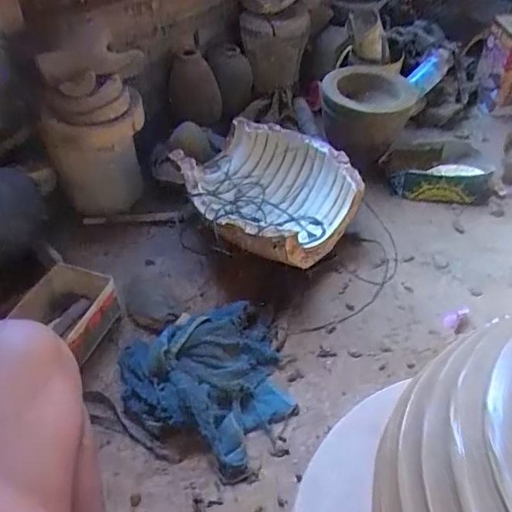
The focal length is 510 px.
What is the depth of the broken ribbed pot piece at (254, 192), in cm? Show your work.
Edges: (169, 153), (354, 217)
Real size ≈ 41.1 cm
Size in pixels = √((354 - 169)² + (217 - 153)²) = 196 px
Depth = focal length · real size / size in pixels = 510 · 41.1 / 196 = 106.9 cm
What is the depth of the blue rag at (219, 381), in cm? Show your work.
Edges: (118, 364), (248, 461)
Real size ≈ 26.5 cm
Size in pixels = √((248 - 118)² + (461 - 364)²) = 162 px
Depth = focal length · real size / size in pixels = 510 · 26.5 / 162 = 83.4 cm
